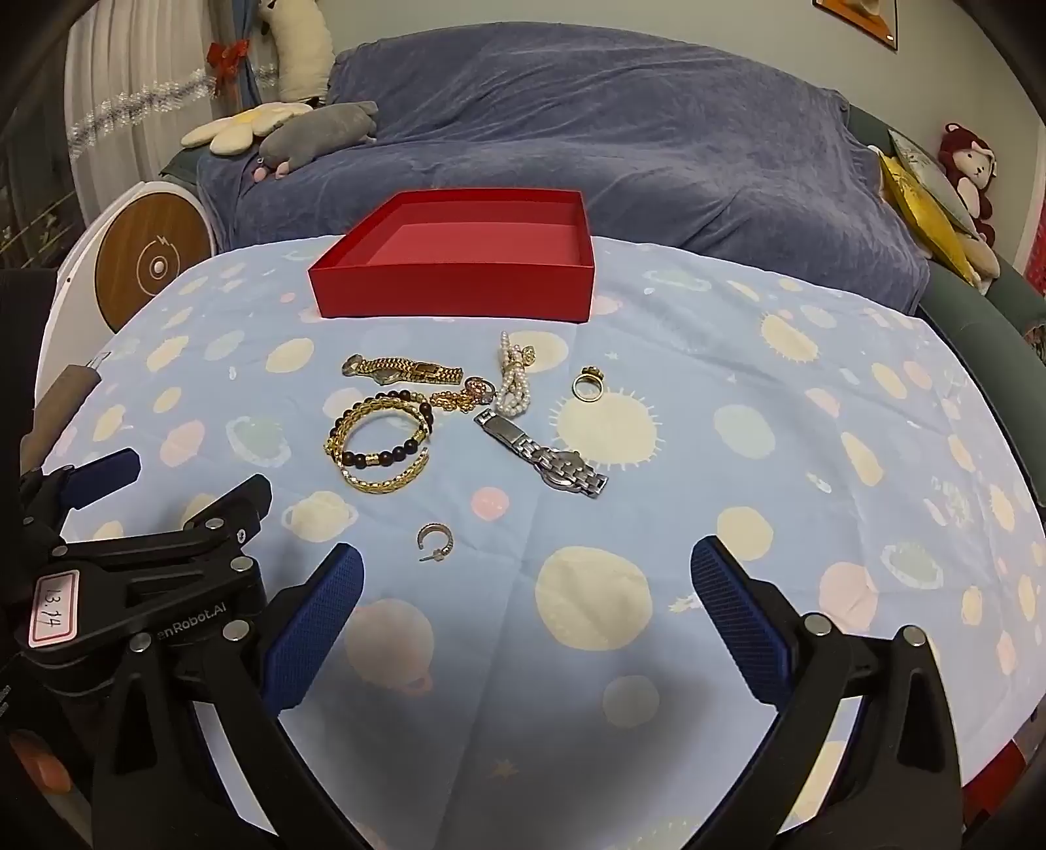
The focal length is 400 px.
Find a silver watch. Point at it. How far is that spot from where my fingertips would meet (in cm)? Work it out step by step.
Where the fingertips would meet: at (527, 535), depth ≈ 12.9 cm
Silver watch: at (564, 470), depth ≈ 21.2 cm
Forward = object depth - fingertip depth = 21.2 - 12.9 = 8.3 cm
Right of the fingertips ≈ 2.0 cm
Down from the fingertips ≈ -1.2 cm
Straight-line distance = √(forward² + right² + down²) = √(8.3² + 2.0² + (-1.2)²) = 8.6 cm
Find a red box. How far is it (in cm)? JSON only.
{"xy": [433, 252], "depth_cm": 41.3}
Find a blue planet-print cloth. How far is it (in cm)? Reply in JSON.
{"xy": [546, 686], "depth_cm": 14.1}
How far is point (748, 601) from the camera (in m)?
0.075
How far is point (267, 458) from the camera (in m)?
0.218
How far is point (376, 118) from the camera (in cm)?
108.4
